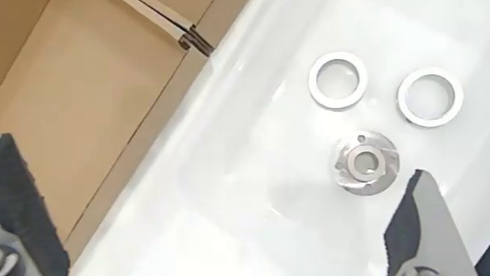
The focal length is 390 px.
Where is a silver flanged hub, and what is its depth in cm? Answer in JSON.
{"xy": [367, 162], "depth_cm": 31.9}
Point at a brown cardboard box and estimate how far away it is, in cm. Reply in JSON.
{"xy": [69, 29], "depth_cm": 42.1}
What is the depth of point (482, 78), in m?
0.311
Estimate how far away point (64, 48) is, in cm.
42.3
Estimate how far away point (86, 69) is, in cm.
41.4
